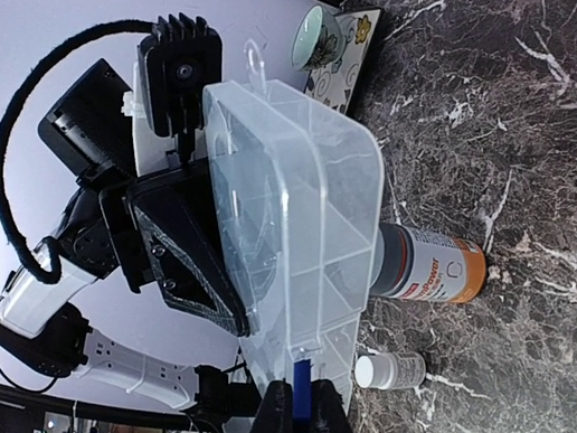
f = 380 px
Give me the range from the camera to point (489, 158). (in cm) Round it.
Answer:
roughly 29 cm
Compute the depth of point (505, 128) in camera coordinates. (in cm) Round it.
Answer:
roughly 28 cm
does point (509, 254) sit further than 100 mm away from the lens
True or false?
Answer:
true
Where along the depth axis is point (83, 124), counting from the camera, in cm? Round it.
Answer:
roughly 22 cm
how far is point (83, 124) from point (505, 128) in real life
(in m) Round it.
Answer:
roughly 0.32 m
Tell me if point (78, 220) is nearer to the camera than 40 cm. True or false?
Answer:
true
